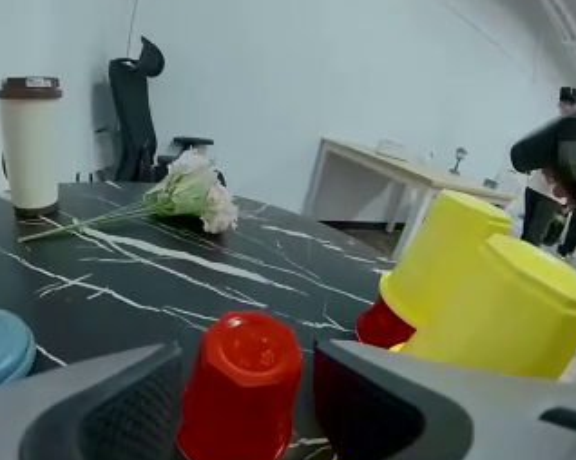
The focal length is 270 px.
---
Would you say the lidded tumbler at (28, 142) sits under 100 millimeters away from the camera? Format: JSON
{"result": false}
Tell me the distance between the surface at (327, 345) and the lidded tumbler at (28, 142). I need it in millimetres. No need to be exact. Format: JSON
{"result_mm": 394}
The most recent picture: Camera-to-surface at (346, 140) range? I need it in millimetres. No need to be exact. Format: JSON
{"result_mm": 2005}
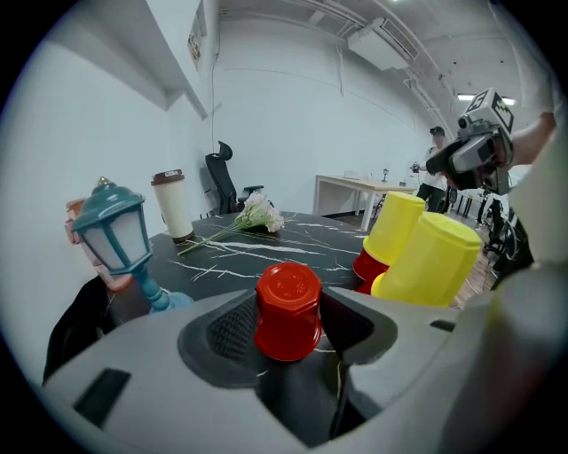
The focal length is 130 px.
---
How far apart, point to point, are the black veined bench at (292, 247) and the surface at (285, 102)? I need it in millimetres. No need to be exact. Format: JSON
{"result_mm": 1836}
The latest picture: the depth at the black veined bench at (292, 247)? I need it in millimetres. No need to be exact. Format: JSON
{"result_mm": 305}
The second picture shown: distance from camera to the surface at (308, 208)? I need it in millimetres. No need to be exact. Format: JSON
{"result_mm": 2043}
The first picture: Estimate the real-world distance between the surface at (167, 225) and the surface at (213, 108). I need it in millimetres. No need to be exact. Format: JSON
{"result_mm": 1391}
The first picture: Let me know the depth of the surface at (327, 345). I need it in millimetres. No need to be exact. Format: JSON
{"result_mm": 110}
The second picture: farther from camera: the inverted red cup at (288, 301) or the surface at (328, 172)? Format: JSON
{"result": "surface at (328, 172)"}
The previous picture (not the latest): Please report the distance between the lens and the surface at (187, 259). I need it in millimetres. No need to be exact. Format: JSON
{"result_mm": 299}
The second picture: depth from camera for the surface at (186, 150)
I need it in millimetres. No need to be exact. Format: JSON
{"result_mm": 764}
